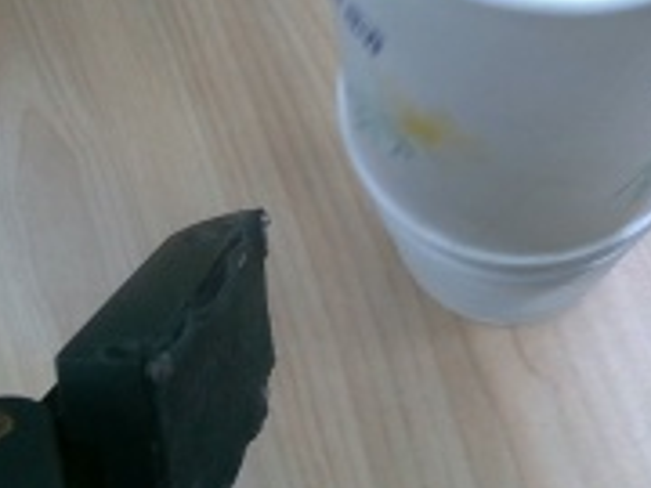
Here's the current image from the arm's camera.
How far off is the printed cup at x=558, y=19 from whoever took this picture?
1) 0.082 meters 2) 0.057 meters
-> 1
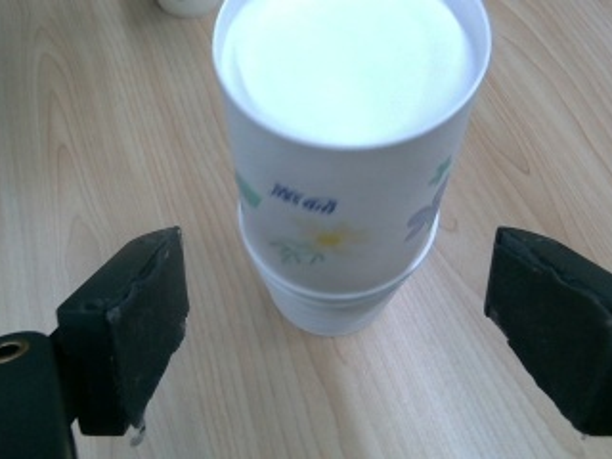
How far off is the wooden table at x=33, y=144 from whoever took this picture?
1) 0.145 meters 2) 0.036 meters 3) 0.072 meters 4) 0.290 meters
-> 4
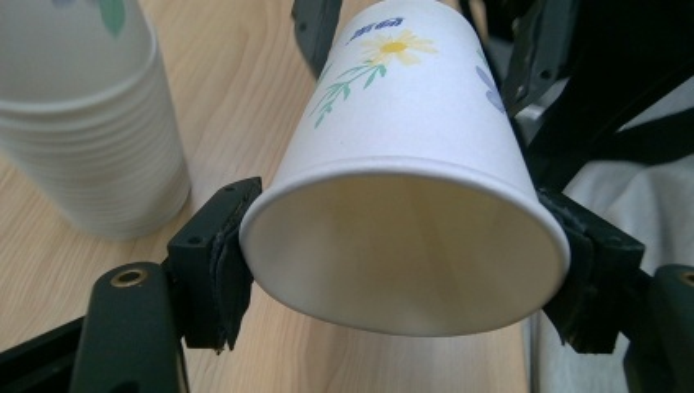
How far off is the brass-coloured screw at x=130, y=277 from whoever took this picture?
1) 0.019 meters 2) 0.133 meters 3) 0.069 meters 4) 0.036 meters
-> 3
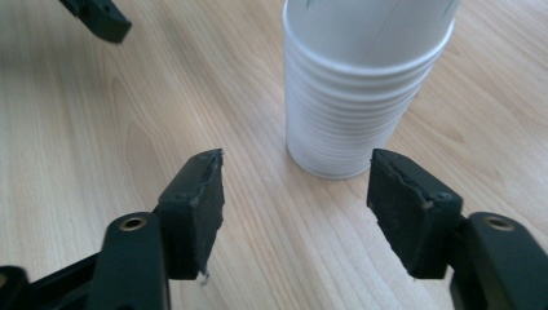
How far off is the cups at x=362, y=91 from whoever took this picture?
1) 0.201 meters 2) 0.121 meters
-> 2
